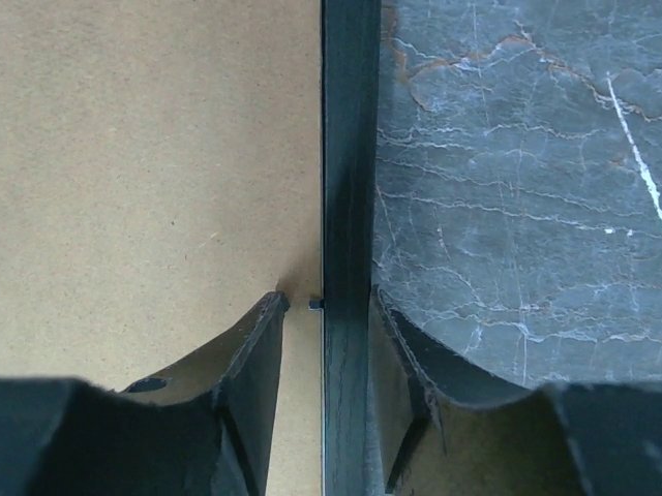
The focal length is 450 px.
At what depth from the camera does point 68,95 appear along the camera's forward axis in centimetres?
14.2

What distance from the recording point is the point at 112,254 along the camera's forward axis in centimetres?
15.9

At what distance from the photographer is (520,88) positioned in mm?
139

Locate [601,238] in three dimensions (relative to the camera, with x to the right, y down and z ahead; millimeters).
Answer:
(93, -3, 153)

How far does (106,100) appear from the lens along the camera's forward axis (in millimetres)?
143

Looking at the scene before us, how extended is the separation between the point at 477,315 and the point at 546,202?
46 mm

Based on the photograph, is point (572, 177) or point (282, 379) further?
point (282, 379)

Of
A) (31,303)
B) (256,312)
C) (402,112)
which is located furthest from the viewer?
(31,303)

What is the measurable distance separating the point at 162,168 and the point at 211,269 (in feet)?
0.13

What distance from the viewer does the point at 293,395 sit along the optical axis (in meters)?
0.18

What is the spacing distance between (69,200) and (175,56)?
62 millimetres

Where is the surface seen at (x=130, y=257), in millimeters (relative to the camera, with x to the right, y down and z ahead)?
(-72, 4, 160)

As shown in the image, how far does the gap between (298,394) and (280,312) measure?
0.04 meters

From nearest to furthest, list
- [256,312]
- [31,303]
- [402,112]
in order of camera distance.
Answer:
[256,312] → [402,112] → [31,303]

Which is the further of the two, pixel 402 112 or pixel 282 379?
pixel 282 379

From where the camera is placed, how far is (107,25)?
13.6 cm

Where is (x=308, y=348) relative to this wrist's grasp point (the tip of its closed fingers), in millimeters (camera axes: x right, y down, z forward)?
(-6, 20, 18)

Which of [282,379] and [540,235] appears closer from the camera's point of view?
[540,235]

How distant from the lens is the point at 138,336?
17.0cm

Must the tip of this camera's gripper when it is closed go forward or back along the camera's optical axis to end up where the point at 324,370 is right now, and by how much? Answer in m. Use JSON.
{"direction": "forward", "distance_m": 0.019}

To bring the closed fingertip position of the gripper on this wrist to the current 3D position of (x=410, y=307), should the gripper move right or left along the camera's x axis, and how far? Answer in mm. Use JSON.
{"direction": "right", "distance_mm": 32}

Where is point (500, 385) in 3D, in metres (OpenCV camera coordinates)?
(0.028, 0.023, 0.074)

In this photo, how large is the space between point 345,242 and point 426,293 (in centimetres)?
3.6

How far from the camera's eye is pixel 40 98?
14.3 cm

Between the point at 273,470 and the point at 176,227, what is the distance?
0.11 meters

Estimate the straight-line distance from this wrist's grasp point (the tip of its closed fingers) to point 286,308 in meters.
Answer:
0.02

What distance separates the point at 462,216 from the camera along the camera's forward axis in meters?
0.15
